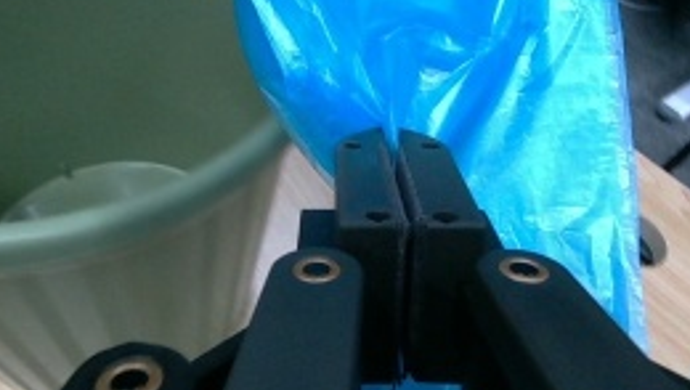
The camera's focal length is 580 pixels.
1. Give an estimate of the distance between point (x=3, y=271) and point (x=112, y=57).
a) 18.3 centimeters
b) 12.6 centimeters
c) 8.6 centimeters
a) 18.3 centimeters
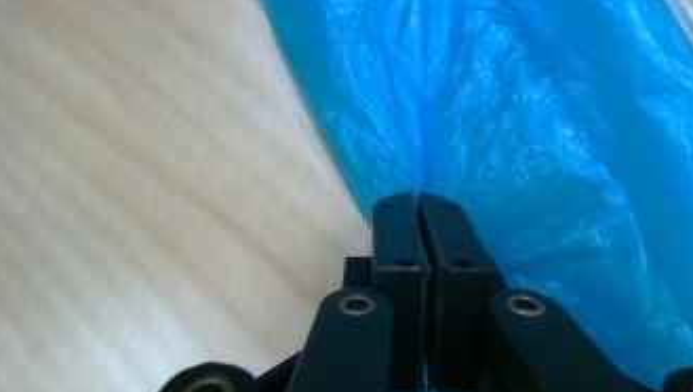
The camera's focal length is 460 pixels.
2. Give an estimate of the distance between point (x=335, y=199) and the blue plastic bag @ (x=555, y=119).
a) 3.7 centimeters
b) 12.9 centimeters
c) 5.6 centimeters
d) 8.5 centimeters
c) 5.6 centimeters
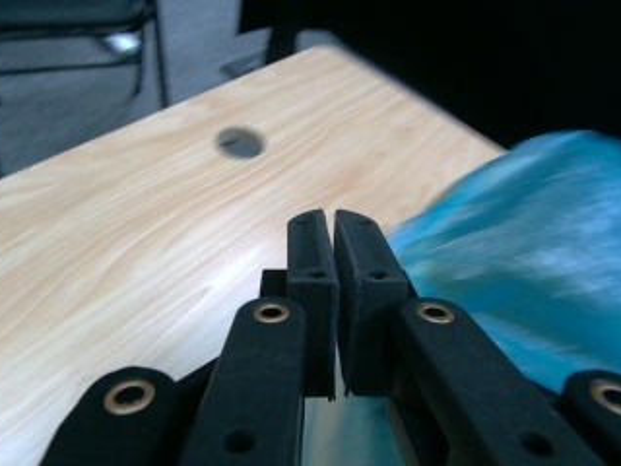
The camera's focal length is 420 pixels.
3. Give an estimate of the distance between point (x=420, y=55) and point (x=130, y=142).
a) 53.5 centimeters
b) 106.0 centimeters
b) 106.0 centimeters
